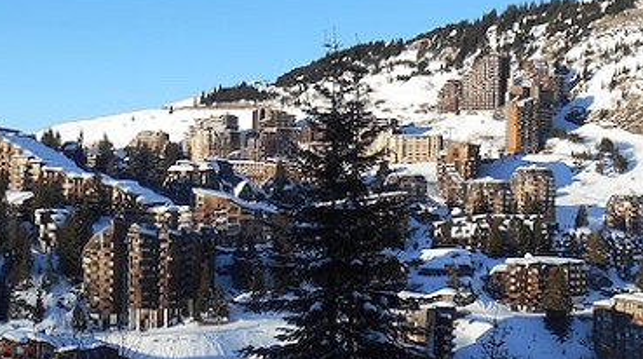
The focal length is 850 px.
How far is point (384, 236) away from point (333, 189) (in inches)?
42.7

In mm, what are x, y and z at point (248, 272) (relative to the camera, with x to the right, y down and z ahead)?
(-6321, 7938, 72920)

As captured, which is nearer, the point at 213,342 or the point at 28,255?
the point at 213,342

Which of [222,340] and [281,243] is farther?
[222,340]

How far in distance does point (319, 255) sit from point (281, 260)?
68 cm

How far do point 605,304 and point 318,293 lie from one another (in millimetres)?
55890

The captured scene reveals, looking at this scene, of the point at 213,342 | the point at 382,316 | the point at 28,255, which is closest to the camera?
the point at 382,316

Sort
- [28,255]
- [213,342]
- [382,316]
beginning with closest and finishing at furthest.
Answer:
1. [382,316]
2. [213,342]
3. [28,255]

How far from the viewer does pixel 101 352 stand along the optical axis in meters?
47.1

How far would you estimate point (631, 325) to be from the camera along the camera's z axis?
203 feet

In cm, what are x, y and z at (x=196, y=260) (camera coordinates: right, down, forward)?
(-1065, 682, 7176)

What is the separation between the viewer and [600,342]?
63839 millimetres

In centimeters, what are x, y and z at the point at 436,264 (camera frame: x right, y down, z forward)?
(982, 726, 7490)

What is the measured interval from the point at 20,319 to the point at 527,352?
38838mm

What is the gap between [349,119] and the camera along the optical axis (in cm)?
1397

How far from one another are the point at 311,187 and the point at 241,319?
53520 millimetres

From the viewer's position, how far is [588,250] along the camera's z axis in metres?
82.2

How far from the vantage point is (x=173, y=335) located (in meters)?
60.2

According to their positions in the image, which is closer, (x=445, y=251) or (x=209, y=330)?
(x=209, y=330)

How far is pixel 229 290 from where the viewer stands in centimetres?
7359

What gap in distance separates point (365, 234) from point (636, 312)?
53550 mm

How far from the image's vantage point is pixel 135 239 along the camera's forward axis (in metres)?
67.6

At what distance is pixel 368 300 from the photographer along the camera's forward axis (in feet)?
43.5
